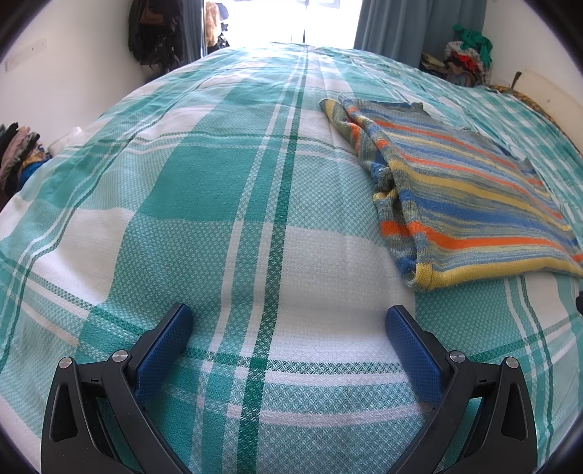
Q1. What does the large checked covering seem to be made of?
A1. Woven or knitted fabric

Q2. depth from camera for the spot at pixel (386, 219)
Answer in centimeters. Use a full sentence.
A2. The depth at the spot at pixel (386, 219) is 12.5 cm.

Q3. Which of these two is further from the camera: the spot at pixel (265, 109), the bed at (217, 181)? Use a full sentence.
A3. Looking at the spot at pixel (265, 109) and the bed at (217, 181), the one further back is the spot at pixel (265, 109).

Q4. Less than 6 cm between the lens and the spot at pixel (264, 368)?
A4. nope

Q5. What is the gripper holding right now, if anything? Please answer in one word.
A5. Nothing

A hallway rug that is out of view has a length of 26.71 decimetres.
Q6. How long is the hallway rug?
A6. The hallway rug is 26.71 decimetres long.

Q7. From the camera's point of view, how much farther is the spot at pixel (116, 114) than the striped sweater at (466, 192)? Answer in centimeters. Use a full sentence.
A7. The additional distance from the camera to the spot at pixel (116, 114), beyond the striped sweater at (466, 192), is 9.5 cm.

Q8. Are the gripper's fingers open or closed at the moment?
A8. The gripper is open.

